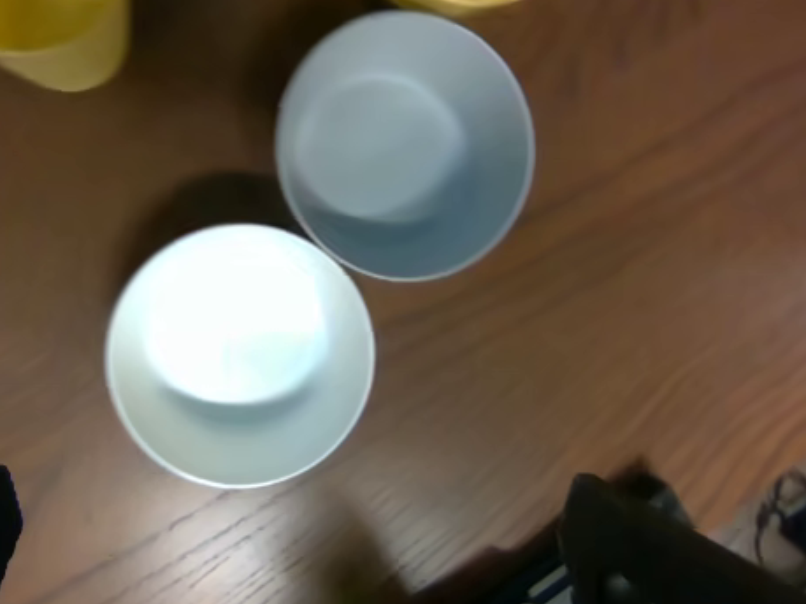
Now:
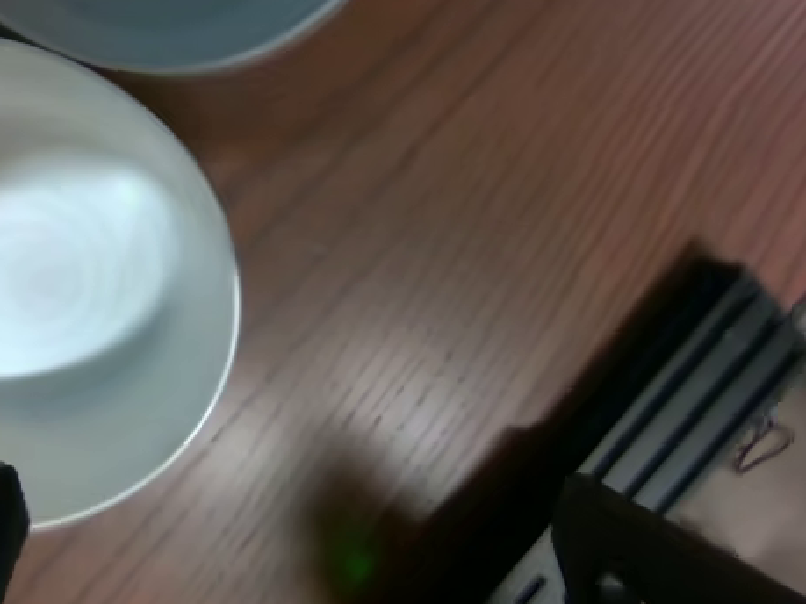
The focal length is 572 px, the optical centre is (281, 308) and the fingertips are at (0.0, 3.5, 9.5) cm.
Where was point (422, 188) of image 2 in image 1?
[468, 372]
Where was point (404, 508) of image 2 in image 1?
[402, 581]
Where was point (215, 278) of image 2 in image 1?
[353, 378]
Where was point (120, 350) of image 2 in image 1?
[268, 405]
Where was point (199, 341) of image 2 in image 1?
[323, 415]
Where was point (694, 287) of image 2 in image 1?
[635, 489]
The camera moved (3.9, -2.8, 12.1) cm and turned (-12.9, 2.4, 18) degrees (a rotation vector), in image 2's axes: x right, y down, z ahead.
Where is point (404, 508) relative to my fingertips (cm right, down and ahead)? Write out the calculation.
Same point in image 1: (402, 581)
Lens distortion: small
Corrected for the turn = (402, 581) rotated by (12.9, -2.4, -18) degrees = (423, 394)
Parallax in y = 394 − 508 = -114 px
Pixels from centre = 394 − 308 = 86 px
Depth = (focal length × move down − pixels from centre × move ahead) / parallax = (572 × (-2.8) − 86 × 12.1) / (-114) = (-1601.6 − 1040.6) / (-114) = -2642.2 / (-114) = 23.2 cm
Right of the camera = (x − centre x) × depth / focal length = (404 − 281) × 23.2 / 572 = 5.0 cm
Down from the camera = (y − centre y) × depth / focal length = (508 − 308) × 23.2 / 572 = 8.1 cm
From the fingertips = (right, down, depth) − fingertips = (5.0, 8.1, 23.2) − (0.0, 3.5, 9.5) = (5.0, 4.6, 13.7) cm
If I closed now, would that point be between the fingertips? no
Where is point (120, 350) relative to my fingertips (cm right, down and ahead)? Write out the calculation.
Same point in image 1: (268, 405)
Lens distortion: small
Corrected for the turn = (268, 405) rotated by (12.9, -2.4, -18) degrees = (255, 280)
Parallax in x = 255 − 120 = 135 px
Pixels from centre = 255 − 281 = -26 px
Depth = (focal length × move right − pixels from centre × move ahead) / parallax = (572 × 3.9 − (-26) × 12.1) / 135 = (2230.8 − (-314.6)) / 135 = 2545.4 / 135 = 18.9 cm
Right of the camera = (x − centre x) × depth / focal length = (120 − 281) × 18.9 / 572 = -5.3 cm
Down from the camera = (y − centre y) × depth / focal length = (350 − 308) × 18.9 / 572 = 1.4 cm
From the fingertips = (right, down, depth) − fingertips = (-5.3, 1.4, 18.9) − (0.0, 3.5, 9.5) = (-5.3, -2.1, 9.4) cm
If I closed now, would that point be between the fingertips? no
